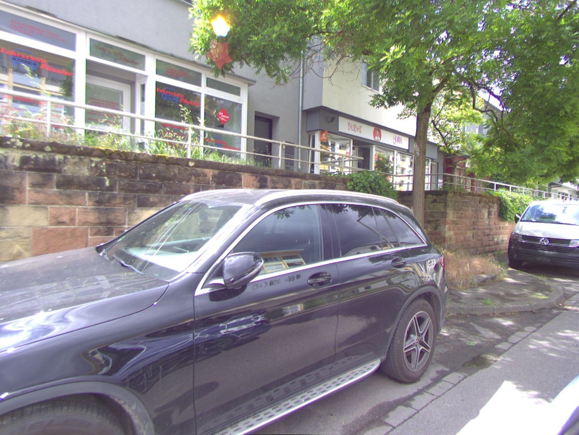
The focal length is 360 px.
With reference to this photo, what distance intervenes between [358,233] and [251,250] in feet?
3.41

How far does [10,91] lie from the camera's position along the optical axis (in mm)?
3419

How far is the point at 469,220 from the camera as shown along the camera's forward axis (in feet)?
33.7

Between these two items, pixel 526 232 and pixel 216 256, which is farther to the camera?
pixel 526 232

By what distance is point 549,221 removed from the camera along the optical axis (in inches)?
380

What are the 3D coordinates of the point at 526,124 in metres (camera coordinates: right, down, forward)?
(3.67, -1.38, 5.62)

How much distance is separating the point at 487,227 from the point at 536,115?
6.37 m

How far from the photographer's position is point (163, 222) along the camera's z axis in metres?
3.09

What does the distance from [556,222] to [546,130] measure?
17.5 feet

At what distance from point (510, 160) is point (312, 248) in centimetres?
410

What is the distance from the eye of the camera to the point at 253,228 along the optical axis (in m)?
2.20

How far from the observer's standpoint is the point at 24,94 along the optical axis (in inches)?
137

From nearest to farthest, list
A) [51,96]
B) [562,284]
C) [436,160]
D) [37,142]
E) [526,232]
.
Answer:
[37,142], [51,96], [562,284], [526,232], [436,160]

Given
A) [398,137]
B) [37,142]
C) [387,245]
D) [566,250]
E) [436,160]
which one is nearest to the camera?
[387,245]

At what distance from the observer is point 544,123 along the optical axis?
17.6 ft

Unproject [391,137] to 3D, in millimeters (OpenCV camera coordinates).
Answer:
(4161, -3116, 14686)

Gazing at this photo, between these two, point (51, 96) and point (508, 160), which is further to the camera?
point (508, 160)

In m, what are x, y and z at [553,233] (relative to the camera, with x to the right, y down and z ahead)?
(6.69, 0.39, 9.21)

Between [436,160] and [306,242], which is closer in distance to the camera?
[306,242]

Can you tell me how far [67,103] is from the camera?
3.75 meters

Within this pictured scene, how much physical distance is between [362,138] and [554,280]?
737cm

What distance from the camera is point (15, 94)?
3490 mm

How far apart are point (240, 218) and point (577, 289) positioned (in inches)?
318
